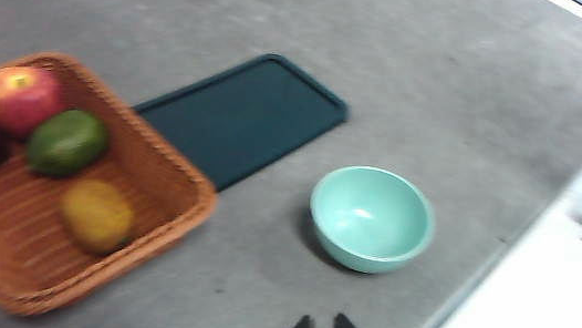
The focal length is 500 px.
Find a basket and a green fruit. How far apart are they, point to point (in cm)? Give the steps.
Basket: at (174, 192), depth ≈ 48.5 cm
Green fruit: at (68, 141), depth ≈ 48.5 cm
Difference across the image ≈ 11.2 cm
Depth difference = 48.5 - 48.5 = 0.0 cm
Straight-line distance = √(difference across the image² + depth difference²) = √(11.2² + 0.0²) = 11.2 cm
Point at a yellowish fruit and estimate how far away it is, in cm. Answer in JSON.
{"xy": [99, 216], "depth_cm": 43.6}
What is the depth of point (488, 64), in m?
0.811
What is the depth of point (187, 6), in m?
0.779
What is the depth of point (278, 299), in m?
0.474
